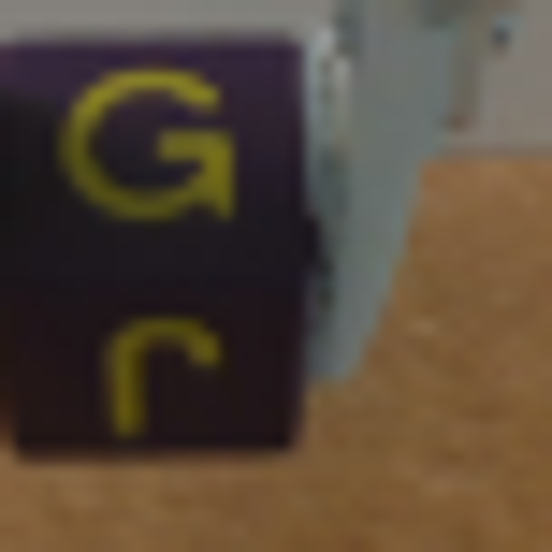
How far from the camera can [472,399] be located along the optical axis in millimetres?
399

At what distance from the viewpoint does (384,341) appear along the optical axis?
41.6 cm

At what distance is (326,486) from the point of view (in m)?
0.39

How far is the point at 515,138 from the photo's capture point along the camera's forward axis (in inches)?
18.06

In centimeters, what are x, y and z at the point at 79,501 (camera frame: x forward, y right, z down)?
(38.9, -5.0, 5.8)

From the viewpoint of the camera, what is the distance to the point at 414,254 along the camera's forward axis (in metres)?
0.44

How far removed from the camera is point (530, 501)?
1.234ft

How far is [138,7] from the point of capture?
1.594ft

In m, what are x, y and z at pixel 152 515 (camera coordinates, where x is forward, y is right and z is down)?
(0.384, -0.031, 0.061)

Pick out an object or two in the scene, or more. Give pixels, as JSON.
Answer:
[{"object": "purple block", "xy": [152, 268]}]

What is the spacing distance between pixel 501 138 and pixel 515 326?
71 millimetres

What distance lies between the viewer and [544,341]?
0.41 meters

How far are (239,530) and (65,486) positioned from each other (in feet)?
0.16
